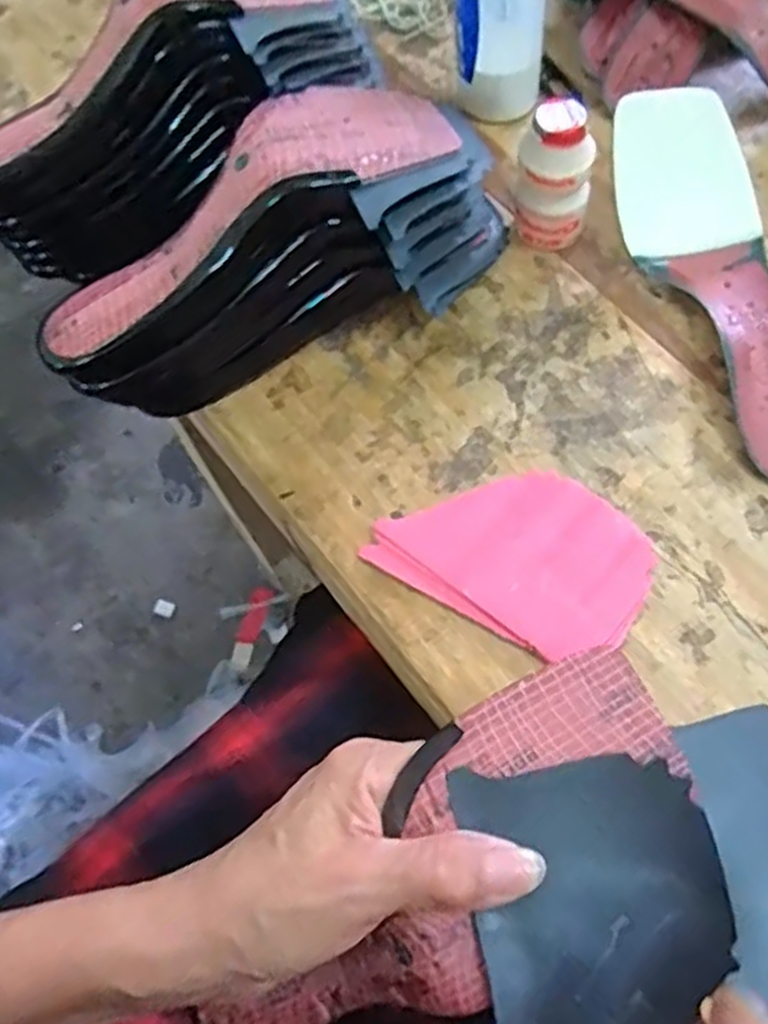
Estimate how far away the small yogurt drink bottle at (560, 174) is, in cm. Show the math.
Edges: (565, 97), (542, 251)
True span ≈ 9.5 cm
Span in pixels = √((565 − 542)² + (251 − 97)²) = 156 px
Focal length ≈ 790 px
Distance from the camera = focal length × true span / span in pixels = 790 × 9.5 / 156 = 48.1 cm
